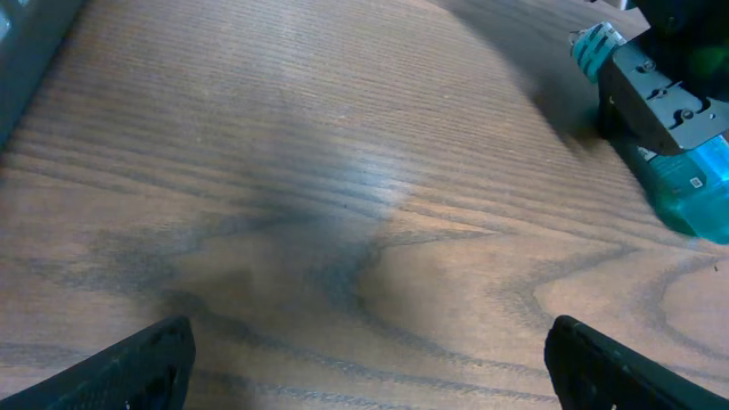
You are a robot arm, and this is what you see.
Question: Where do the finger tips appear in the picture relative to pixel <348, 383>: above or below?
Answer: above

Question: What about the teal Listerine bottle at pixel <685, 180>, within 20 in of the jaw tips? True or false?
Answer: true

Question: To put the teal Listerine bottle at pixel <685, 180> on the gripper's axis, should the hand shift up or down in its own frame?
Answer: down

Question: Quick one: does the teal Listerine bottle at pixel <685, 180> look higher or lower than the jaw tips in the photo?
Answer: higher

